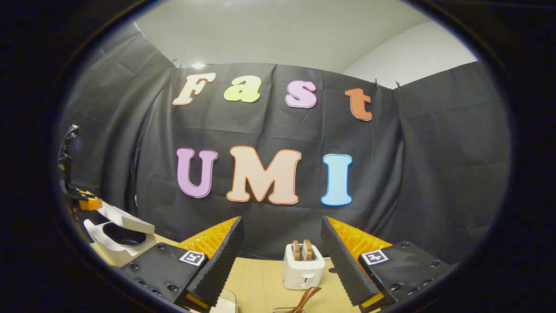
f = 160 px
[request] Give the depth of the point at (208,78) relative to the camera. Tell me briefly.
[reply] Its depth is about 83.5 centimeters.
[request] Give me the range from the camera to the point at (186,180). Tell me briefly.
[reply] 71.3 centimeters.
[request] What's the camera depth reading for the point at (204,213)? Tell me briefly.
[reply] That's 68.9 centimeters.
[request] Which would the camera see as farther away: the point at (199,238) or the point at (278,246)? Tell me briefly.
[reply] Looks like the point at (278,246).
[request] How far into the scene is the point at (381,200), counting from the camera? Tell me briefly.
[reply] 68.6 centimeters or so.
